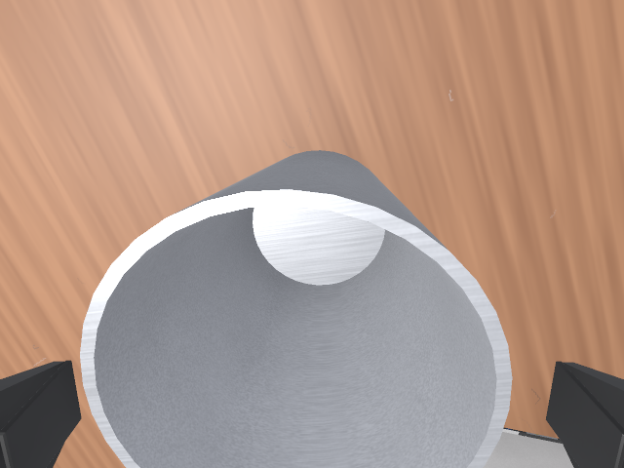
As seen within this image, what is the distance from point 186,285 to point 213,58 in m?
0.09

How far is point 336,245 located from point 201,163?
68 mm

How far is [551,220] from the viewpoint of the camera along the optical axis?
0.19m

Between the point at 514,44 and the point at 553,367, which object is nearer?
the point at 514,44

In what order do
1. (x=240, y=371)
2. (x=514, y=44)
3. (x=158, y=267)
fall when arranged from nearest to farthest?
(x=158, y=267), (x=240, y=371), (x=514, y=44)

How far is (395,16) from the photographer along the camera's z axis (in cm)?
17.0

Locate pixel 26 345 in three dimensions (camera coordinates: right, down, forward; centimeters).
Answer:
(-14.7, 5.8, 23.6)

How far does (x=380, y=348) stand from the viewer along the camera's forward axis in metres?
0.16

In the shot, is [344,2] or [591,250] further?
[591,250]

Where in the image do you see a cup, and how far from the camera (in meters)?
(295, 333), 0.177 meters

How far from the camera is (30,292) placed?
0.736ft

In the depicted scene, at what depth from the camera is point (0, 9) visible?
17.9 centimetres

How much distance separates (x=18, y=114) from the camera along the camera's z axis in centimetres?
19.3

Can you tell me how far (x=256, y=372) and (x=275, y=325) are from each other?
2.6cm

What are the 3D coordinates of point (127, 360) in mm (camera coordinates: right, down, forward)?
(-45, 30, 110)

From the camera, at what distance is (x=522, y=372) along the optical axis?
0.22 metres

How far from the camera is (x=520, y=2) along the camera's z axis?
16.6cm
